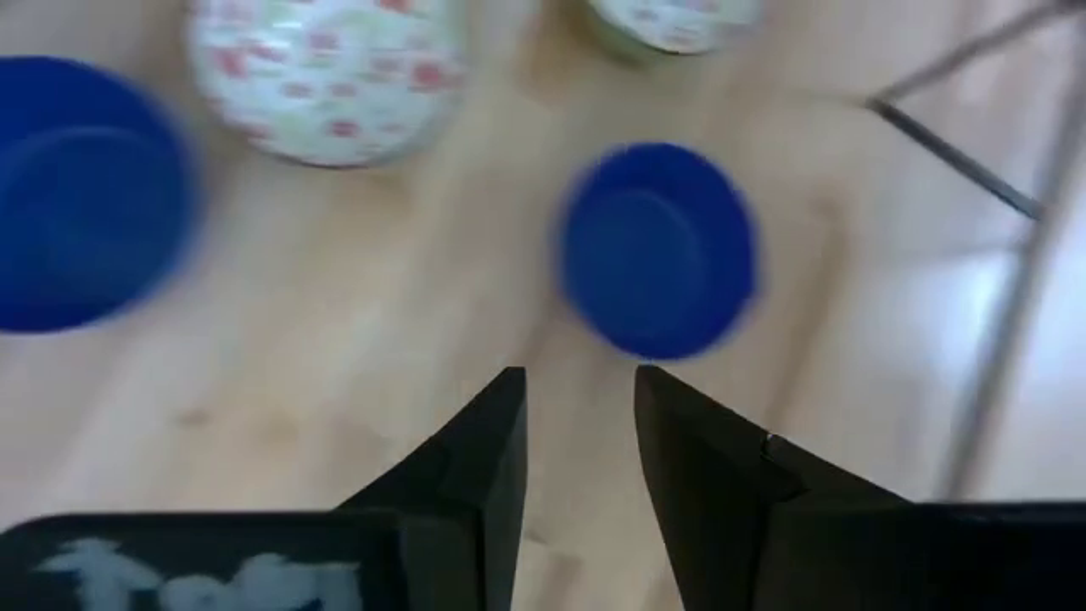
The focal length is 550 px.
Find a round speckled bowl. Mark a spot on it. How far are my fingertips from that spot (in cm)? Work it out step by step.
Where the fingertips would meet: at (594, 400), depth ≈ 10.9 cm
Round speckled bowl: at (330, 75), depth ≈ 26.9 cm
Forward = object depth − fingertip depth = 26.9 − 10.9 = 16.0 cm
Right of the fingertips ≈ -11.4 cm
Down from the fingertips ≈ -13.2 cm
Straight-line distance = √(forward² + right² + down²) = √(16.0² + (-11.4)² + (-13.2)²) = 23.7 cm
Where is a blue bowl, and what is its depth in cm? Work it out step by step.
Location: (657, 229)
Opposite edges: (585, 178), (732, 324)
Apparent span = √((732 − 585)² + (324 − 178)²) = 207 px
Physical span ≈ 11.9 cm
Depth = focal length × physical span / apparent span = 550 × 11.9 / 207 = 31.6 cm
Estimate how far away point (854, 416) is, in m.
0.375
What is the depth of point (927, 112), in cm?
40.6
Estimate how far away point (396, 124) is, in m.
0.273
